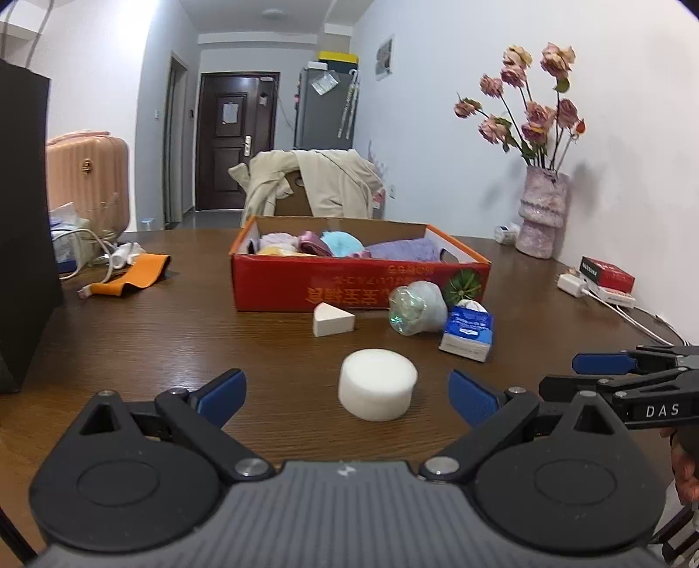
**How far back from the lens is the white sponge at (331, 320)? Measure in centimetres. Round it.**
34

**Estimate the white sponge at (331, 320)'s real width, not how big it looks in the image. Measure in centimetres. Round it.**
3

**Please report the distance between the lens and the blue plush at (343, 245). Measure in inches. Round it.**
21

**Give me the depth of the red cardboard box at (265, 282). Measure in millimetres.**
362

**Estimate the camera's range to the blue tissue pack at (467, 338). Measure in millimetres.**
318

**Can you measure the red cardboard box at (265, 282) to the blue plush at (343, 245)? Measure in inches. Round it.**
8

